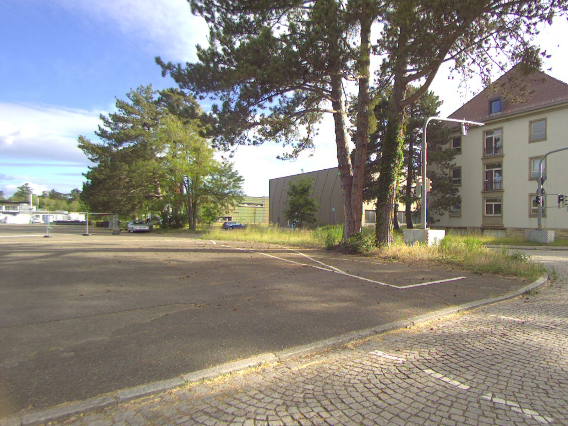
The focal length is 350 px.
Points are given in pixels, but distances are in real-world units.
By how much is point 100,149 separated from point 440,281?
43.9m

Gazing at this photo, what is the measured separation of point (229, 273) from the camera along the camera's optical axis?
8601mm

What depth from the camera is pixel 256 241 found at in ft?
59.6

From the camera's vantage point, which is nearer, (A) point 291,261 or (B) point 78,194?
(A) point 291,261

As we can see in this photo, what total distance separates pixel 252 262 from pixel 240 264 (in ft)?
1.90

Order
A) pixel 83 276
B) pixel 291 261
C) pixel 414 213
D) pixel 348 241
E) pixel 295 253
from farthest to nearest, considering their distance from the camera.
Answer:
1. pixel 414 213
2. pixel 348 241
3. pixel 295 253
4. pixel 291 261
5. pixel 83 276

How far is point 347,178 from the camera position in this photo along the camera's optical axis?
14755 mm

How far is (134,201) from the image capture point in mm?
51579

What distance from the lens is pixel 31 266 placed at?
8923mm

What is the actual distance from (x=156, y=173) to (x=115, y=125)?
9916 mm

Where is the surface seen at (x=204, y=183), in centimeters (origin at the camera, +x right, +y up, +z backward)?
(-895, 326, -3992)

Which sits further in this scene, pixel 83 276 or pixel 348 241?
pixel 348 241

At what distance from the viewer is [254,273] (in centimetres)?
868

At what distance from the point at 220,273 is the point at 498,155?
36.9 meters

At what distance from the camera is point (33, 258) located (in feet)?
32.7

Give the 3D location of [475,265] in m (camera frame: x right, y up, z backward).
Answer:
(5.46, -1.44, -9.75)

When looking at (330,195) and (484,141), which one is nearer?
(484,141)

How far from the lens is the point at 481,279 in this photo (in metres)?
8.29

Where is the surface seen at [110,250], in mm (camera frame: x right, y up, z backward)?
(-5889, -1214, -12165)

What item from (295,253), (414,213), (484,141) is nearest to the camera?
(295,253)

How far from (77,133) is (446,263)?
43.8 meters

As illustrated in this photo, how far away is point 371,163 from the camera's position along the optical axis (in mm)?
38844

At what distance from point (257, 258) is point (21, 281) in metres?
6.03
